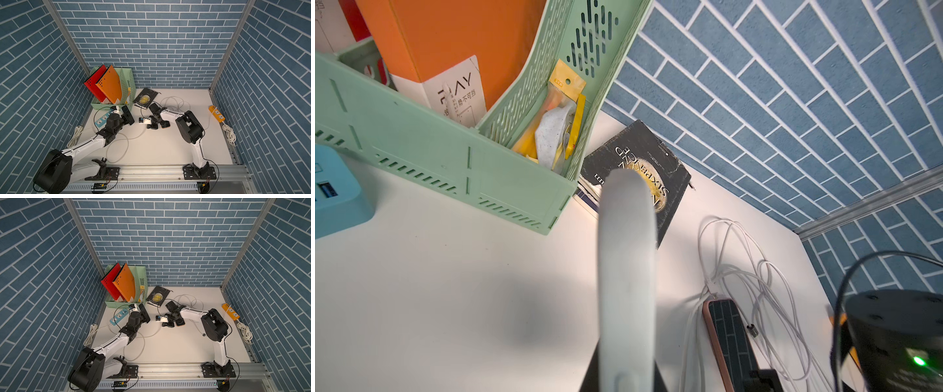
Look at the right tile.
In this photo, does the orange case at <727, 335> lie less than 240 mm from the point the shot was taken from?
No.

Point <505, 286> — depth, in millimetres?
Around 200 mm.

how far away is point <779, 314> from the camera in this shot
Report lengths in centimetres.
Around 41.9 cm.

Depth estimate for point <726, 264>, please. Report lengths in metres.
Around 0.406 m.

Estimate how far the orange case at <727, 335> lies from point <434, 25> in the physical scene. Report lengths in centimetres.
Around 41.6 cm.

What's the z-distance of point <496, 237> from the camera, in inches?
Around 8.5 in.

